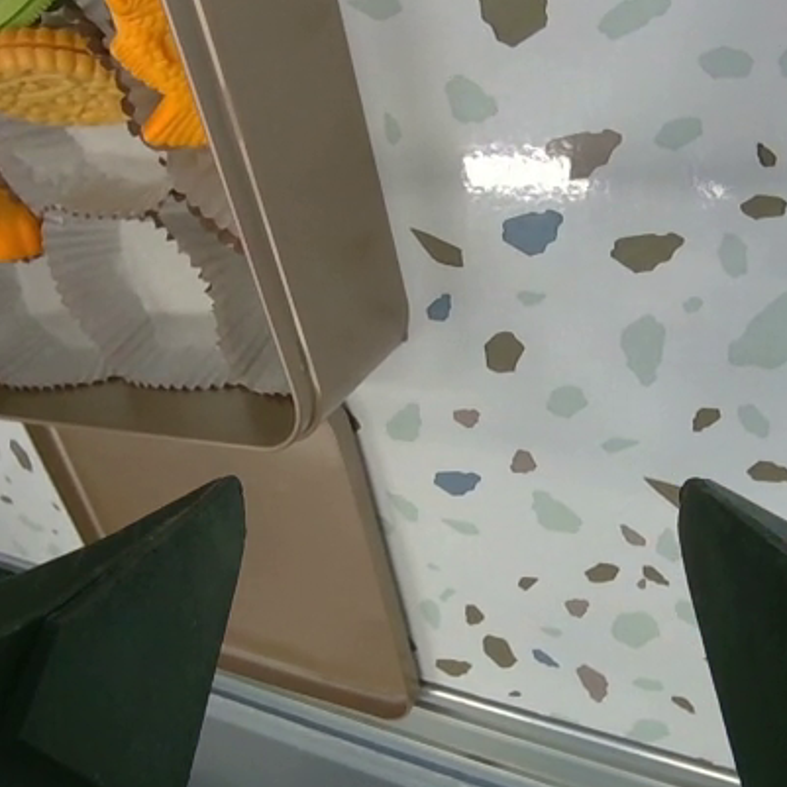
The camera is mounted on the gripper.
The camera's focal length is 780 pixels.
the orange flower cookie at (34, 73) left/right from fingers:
11.8 cm left
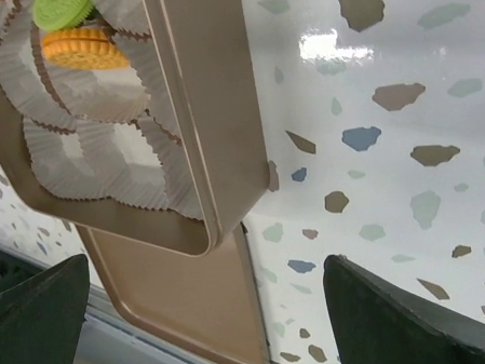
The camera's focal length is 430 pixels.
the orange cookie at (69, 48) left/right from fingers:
6.8 cm left
